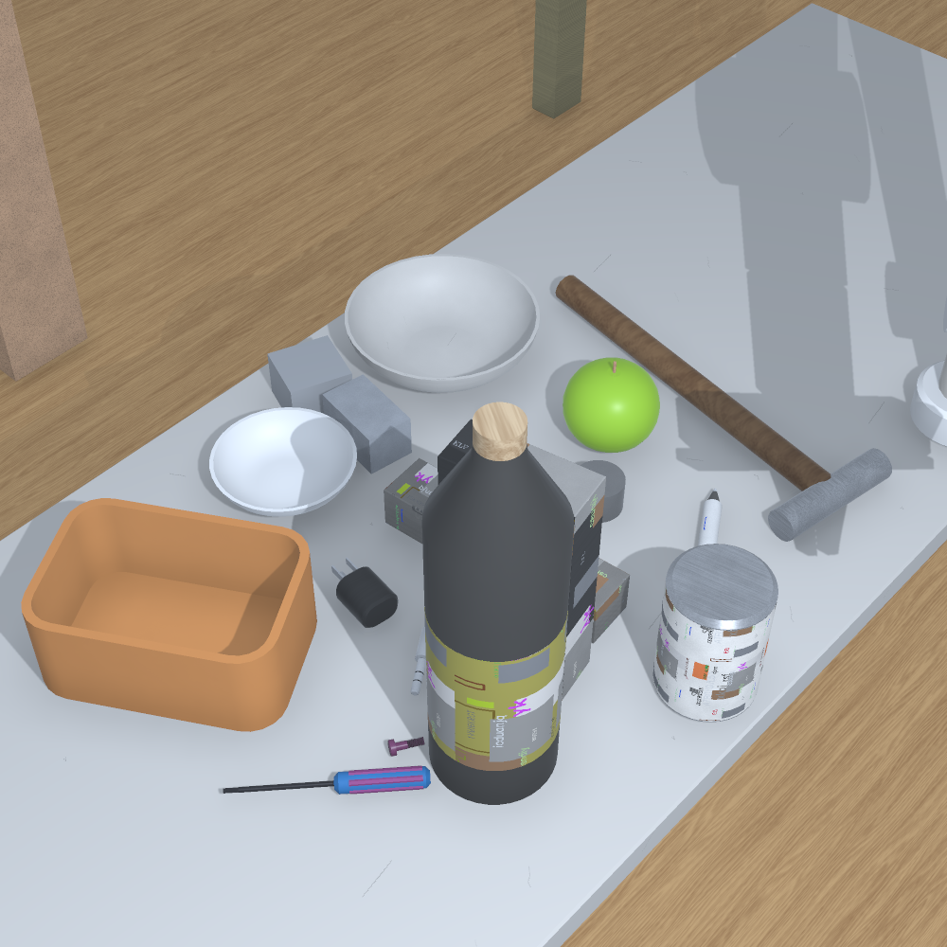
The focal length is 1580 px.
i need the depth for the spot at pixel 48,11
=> 3.45 m.
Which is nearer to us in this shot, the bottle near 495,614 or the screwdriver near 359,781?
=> The bottle.
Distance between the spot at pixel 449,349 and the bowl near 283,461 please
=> 0.19 m.
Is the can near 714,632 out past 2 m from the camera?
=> No.
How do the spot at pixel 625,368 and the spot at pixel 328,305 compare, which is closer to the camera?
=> The spot at pixel 625,368.
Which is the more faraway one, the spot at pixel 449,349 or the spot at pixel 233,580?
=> The spot at pixel 449,349.
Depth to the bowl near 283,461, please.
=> 1.27 m.
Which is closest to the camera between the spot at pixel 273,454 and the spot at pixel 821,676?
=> The spot at pixel 273,454.
